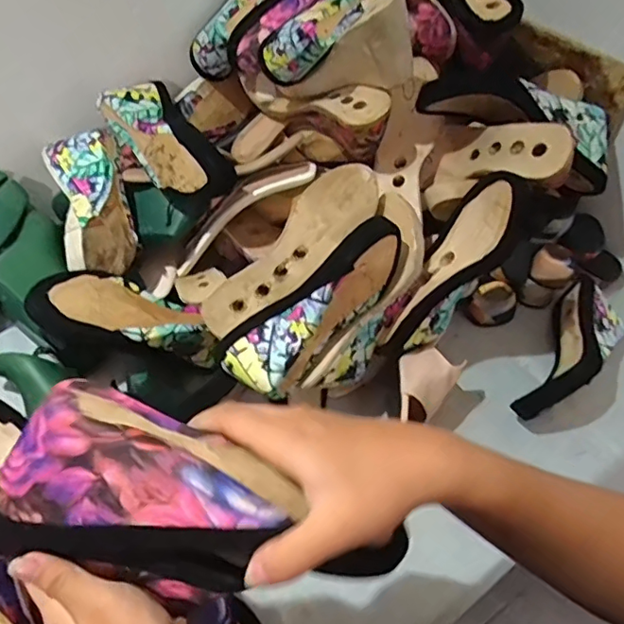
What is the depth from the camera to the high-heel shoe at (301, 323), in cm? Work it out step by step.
Opposite edges: (236, 380), (399, 229)
Physical size across the line of sight ≈ 21.8 cm
Size in pixels = √((399 - 236)² + (380 - 229)²) = 222 px
Focal length ≈ 550 px
Depth = focal length × physical size / size in pixels = 550 × 21.8 / 222 = 54.0 cm
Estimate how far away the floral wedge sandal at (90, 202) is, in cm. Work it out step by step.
Opposite edges: (81, 132), (114, 274)
Physical size across the line of sight ≈ 17.2 cm
Size in pixels = √((114 - 81)² + (274 - 132)²) = 146 px
Depth = focal length × physical size / size in pixels = 550 × 17.2 / 146 = 64.8 cm
